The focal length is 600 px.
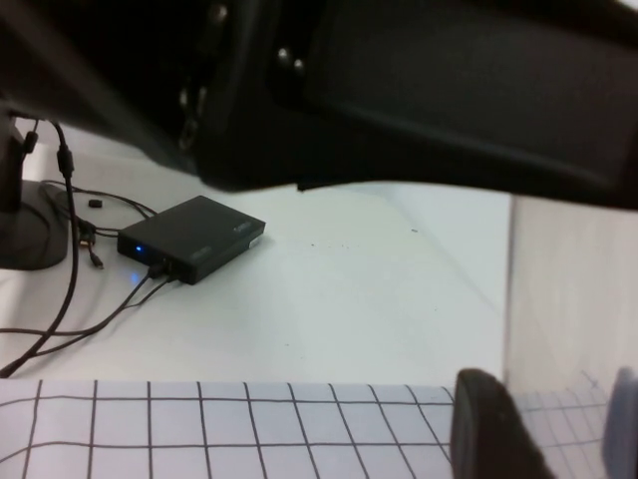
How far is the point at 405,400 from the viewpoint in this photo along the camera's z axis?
1.696ft

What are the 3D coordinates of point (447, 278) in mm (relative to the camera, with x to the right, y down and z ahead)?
(170, 41, 752)

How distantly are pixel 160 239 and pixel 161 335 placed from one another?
0.138 meters

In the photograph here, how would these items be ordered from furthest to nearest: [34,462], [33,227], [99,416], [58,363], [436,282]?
[436,282] > [33,227] > [58,363] > [99,416] > [34,462]

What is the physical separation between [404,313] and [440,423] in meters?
0.166

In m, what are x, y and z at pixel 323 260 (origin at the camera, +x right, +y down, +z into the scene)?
(0.015, 0.018, 0.713)

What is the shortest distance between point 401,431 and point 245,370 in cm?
13.5

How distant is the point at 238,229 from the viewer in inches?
27.17

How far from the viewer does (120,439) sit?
406mm

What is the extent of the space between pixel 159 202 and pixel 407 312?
343 millimetres

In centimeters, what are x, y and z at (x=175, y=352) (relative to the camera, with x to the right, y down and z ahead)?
(-11.2, 8.9, 50.2)

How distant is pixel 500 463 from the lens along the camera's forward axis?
0.081 meters

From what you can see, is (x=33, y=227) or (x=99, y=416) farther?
(x=33, y=227)

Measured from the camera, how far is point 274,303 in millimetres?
604

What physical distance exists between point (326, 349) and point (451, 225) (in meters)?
0.420

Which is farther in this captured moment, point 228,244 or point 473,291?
point 473,291

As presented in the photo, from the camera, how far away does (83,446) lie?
1.290 ft

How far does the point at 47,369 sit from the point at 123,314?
92mm

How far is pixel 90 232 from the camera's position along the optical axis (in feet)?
2.083

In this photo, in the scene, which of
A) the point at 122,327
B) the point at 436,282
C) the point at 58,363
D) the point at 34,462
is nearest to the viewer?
the point at 34,462

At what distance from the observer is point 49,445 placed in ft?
1.271

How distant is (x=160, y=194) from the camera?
790 mm

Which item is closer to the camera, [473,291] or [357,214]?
[473,291]
